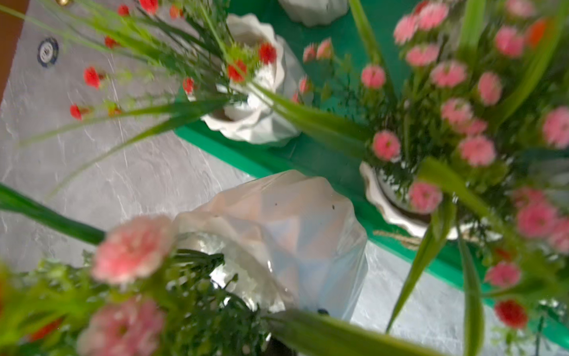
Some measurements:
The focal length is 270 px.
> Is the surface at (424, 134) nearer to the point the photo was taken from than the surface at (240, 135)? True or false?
True.
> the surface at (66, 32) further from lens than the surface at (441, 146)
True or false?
True.
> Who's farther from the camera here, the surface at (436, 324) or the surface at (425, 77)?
The surface at (436, 324).
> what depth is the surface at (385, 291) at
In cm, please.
24.1 cm.
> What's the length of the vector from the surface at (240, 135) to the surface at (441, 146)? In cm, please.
16.1 cm.
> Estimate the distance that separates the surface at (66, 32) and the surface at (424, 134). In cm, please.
50.2 cm.
